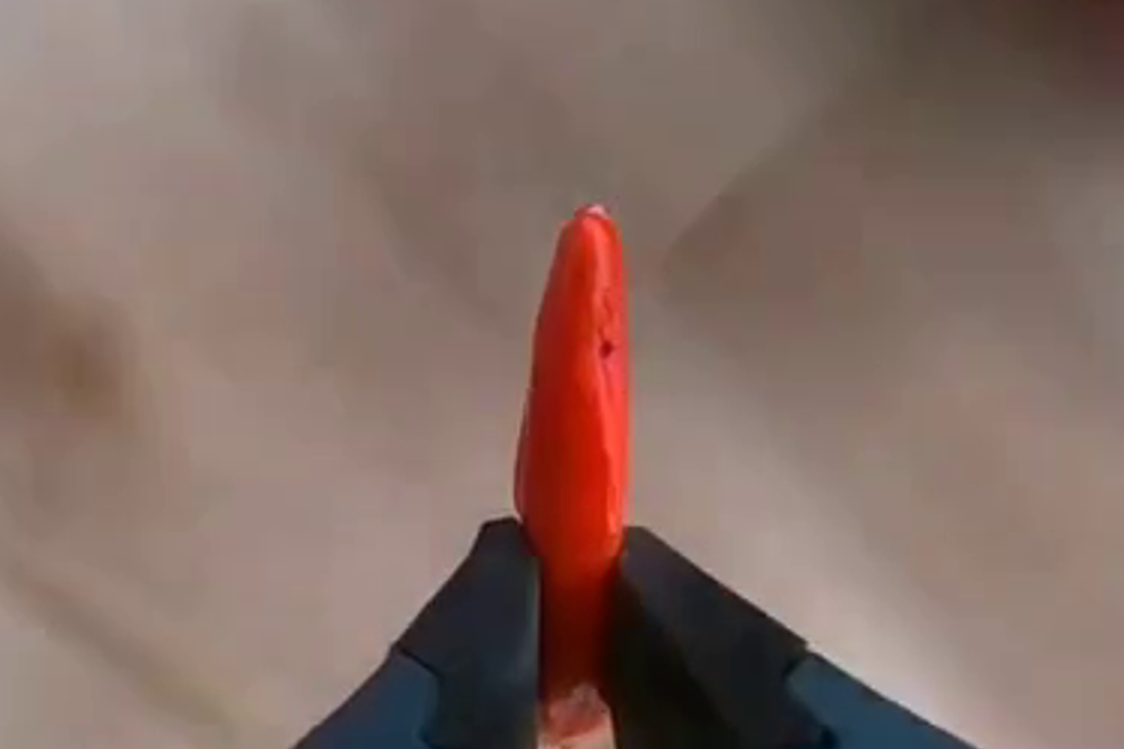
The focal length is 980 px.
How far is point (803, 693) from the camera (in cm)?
6.8
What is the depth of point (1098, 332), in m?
0.171
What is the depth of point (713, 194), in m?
0.150
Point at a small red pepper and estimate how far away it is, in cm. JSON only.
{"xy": [572, 446], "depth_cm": 9.6}
